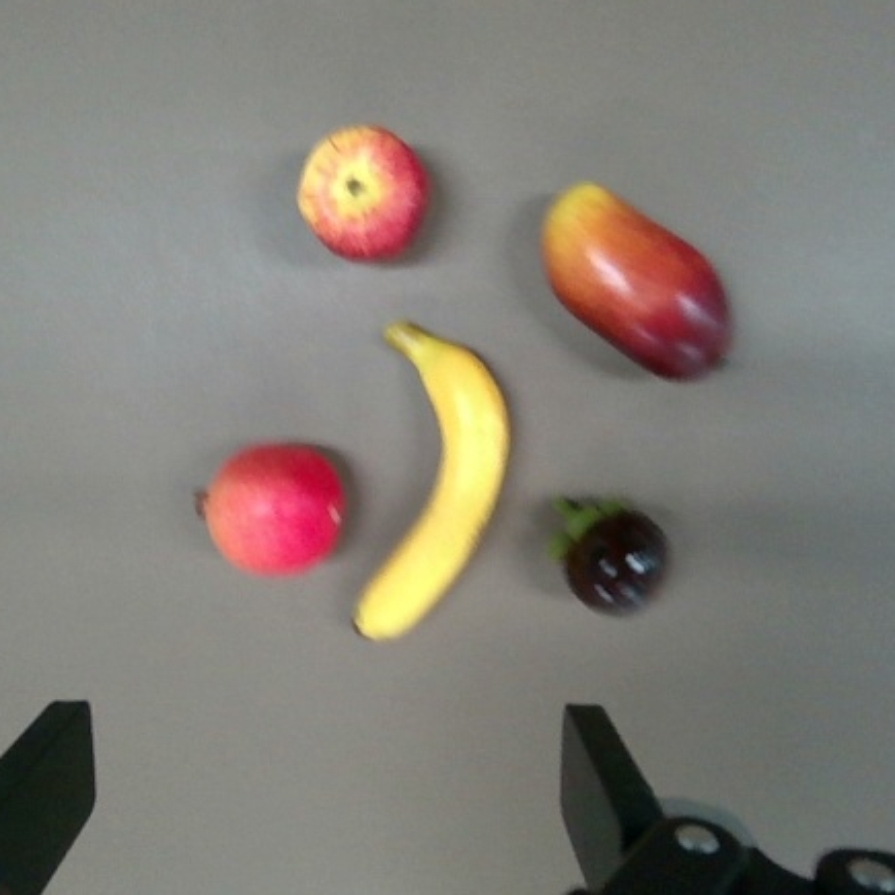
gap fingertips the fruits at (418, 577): 0.306 meters.
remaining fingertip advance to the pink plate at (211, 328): Not in this picture.
